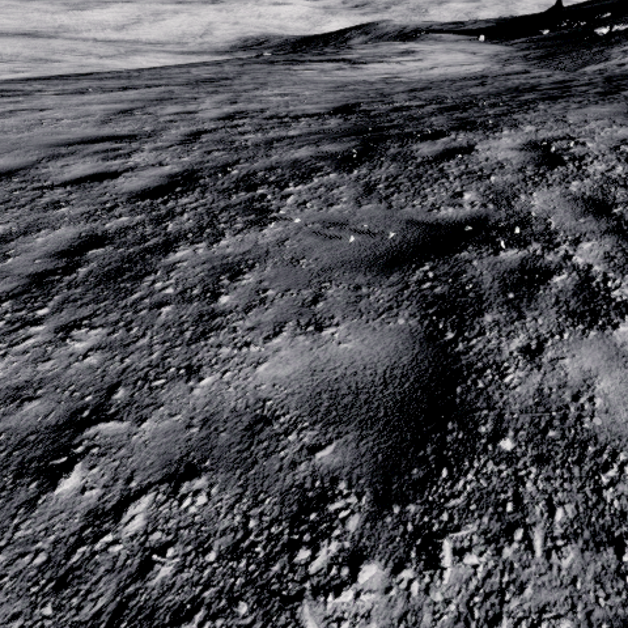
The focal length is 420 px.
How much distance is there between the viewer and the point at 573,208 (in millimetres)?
3319

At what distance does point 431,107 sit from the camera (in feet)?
27.5

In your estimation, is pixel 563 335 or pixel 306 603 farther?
pixel 563 335

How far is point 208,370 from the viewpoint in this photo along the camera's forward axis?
6.94 feet

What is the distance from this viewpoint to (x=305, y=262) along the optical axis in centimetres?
299

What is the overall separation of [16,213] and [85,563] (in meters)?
3.96

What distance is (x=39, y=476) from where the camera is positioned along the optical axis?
170 cm

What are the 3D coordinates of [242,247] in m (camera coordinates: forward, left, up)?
(3.31, 0.52, 0.48)

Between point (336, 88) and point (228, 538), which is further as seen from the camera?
point (336, 88)

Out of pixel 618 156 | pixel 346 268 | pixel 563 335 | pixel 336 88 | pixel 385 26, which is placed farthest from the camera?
pixel 385 26

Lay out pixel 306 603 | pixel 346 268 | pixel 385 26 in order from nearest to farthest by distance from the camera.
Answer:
pixel 306 603 → pixel 346 268 → pixel 385 26

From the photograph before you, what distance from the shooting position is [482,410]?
170 cm

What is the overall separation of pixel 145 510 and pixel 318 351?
103cm

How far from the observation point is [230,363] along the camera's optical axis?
2.15 m

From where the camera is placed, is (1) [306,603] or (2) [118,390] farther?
(2) [118,390]

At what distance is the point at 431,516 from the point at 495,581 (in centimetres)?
27

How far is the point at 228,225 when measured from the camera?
372 cm

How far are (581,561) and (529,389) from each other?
2.49 feet

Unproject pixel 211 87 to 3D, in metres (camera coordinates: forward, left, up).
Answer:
(12.01, 2.62, 5.90)

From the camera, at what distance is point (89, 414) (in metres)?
1.97

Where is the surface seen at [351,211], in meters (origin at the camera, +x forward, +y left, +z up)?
(3.71, -0.34, 0.87)

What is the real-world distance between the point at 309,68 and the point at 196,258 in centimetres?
1579

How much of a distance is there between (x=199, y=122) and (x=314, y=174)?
161 inches
